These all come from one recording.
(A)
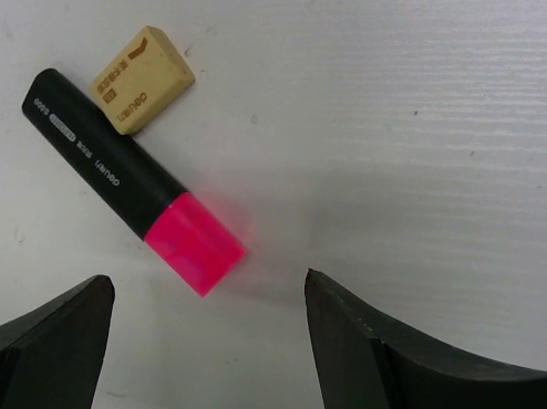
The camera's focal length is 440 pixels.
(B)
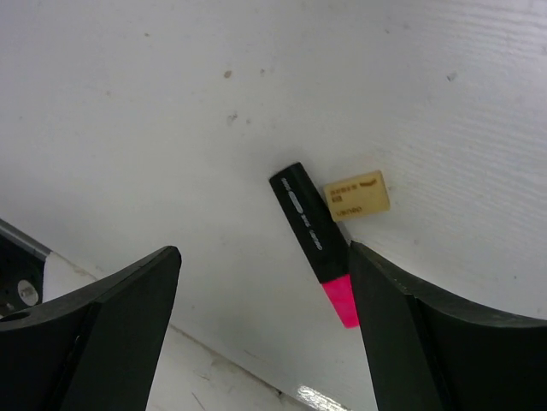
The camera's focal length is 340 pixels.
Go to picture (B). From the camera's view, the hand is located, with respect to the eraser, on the left.
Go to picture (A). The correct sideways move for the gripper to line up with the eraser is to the left.
